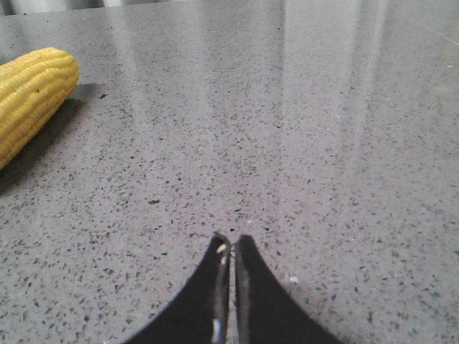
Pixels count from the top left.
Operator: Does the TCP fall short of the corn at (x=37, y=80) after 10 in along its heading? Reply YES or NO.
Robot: NO
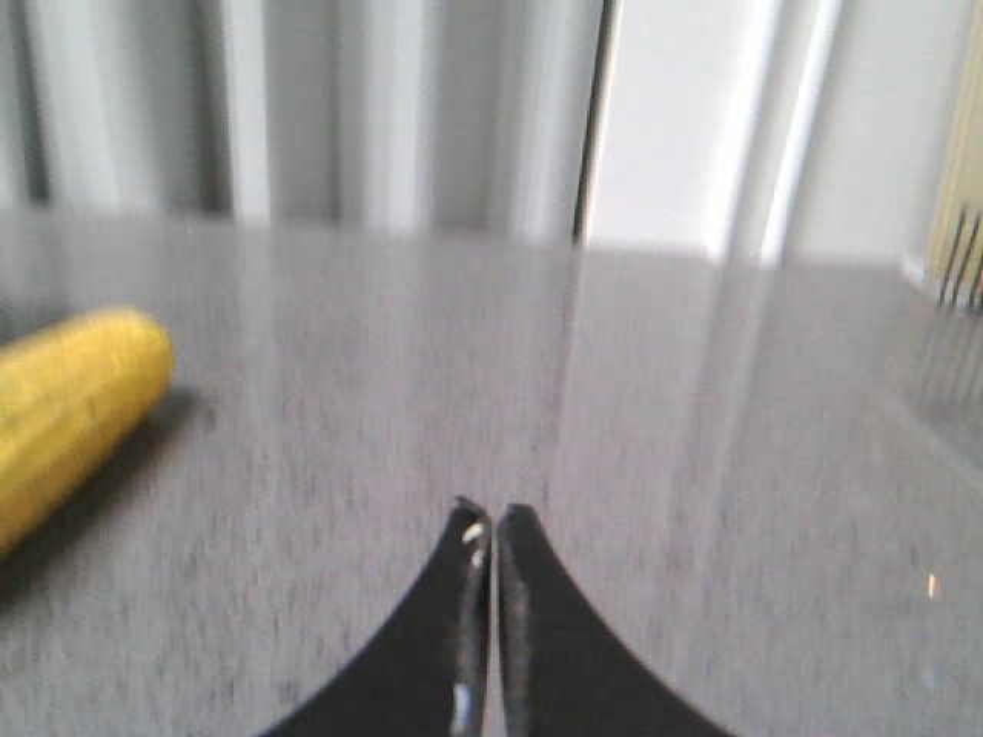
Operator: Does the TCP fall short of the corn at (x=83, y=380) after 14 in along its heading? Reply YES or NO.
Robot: NO
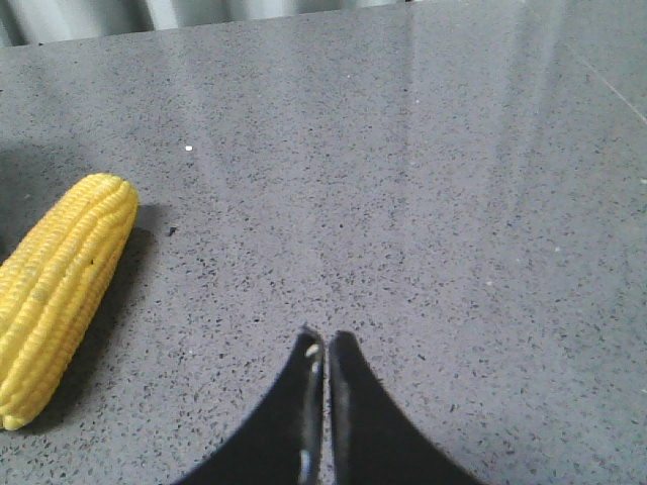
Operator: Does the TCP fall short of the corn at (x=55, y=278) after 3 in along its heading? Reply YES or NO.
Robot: YES
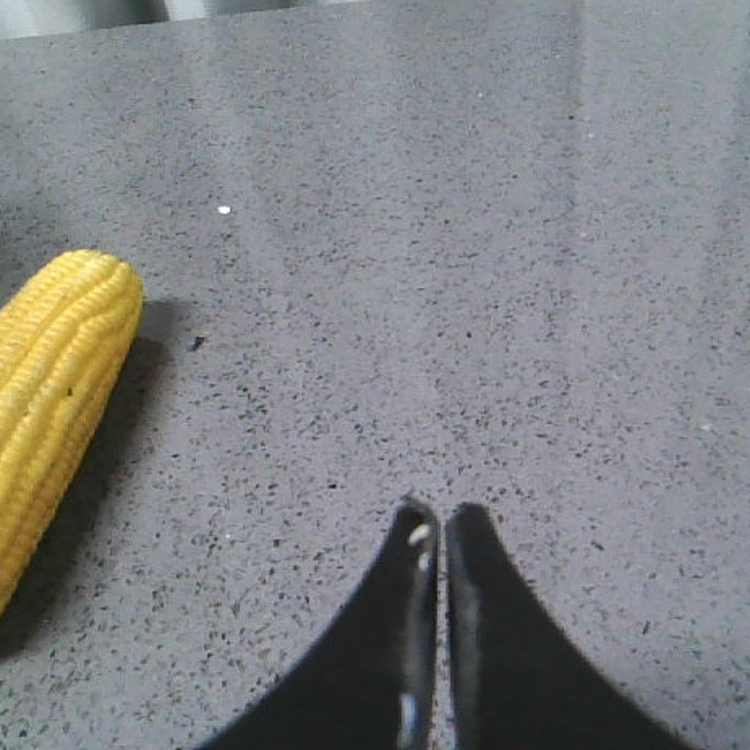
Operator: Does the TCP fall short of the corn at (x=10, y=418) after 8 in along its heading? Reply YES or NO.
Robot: NO
